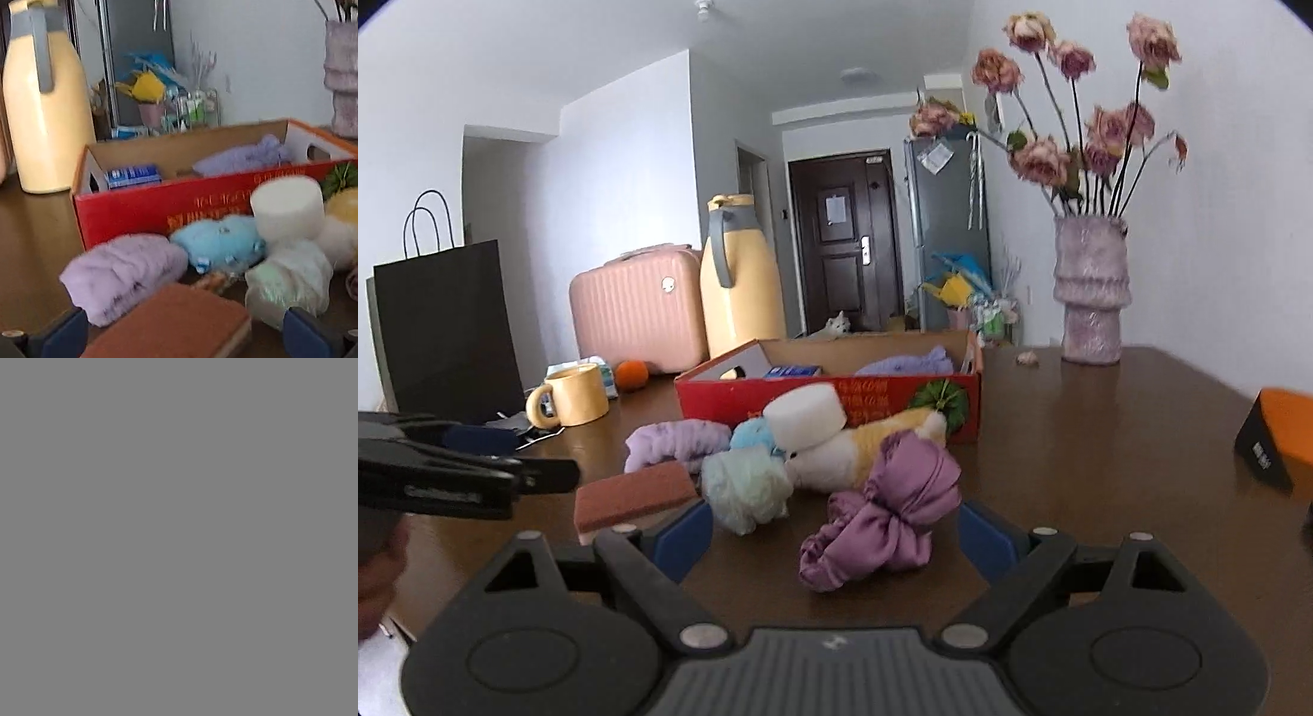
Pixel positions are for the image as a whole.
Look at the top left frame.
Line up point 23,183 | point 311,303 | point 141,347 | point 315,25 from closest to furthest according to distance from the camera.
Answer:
1. point 141,347
2. point 311,303
3. point 23,183
4. point 315,25

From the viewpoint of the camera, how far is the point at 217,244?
34.2 centimetres

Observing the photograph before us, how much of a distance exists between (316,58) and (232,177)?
104.7 cm

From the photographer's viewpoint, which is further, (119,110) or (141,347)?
(119,110)

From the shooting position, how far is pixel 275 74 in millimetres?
1583

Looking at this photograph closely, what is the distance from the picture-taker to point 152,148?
61.3 centimetres

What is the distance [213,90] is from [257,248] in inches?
82.06

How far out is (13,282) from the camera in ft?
1.238

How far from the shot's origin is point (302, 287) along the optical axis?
0.252 m

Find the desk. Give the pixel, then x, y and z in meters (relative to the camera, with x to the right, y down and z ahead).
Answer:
(0, 263), at (-0.202, 0.092, 0.419)

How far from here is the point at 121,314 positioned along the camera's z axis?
313 mm

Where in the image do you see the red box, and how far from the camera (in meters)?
[163, 204], 0.398 meters

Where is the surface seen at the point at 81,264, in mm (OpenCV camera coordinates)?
(-79, 68, 316)

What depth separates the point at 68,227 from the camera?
0.493m

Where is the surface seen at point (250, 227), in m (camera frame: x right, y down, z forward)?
(0.064, 0.043, 0.357)

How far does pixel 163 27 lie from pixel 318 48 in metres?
2.121

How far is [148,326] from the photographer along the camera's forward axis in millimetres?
245

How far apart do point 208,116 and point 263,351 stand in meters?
2.104

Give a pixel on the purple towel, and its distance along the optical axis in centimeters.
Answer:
[125, 277], 30.7 centimeters

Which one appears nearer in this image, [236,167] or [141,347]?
[141,347]
